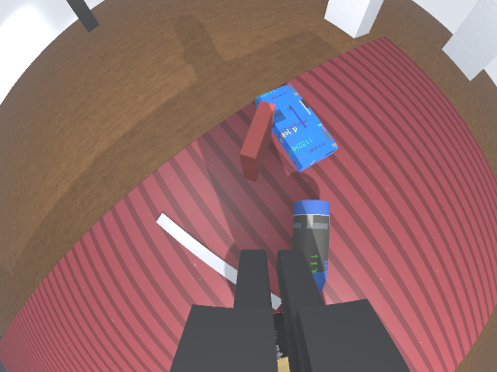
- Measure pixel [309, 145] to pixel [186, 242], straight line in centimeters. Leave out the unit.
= 19
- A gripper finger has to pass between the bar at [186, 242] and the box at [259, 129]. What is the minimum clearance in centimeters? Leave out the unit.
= 10
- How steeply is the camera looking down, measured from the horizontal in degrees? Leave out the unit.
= 76
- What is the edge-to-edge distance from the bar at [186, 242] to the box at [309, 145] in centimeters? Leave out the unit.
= 15
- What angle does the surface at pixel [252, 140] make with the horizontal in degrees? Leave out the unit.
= 0
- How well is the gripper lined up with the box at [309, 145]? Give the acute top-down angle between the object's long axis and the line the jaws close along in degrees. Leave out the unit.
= 60
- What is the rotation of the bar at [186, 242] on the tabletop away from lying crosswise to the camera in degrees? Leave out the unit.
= 35
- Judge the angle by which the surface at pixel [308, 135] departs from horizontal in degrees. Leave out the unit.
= 0
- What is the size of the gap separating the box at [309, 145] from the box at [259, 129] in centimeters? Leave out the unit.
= 1
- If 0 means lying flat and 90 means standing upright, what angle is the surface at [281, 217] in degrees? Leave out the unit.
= 0
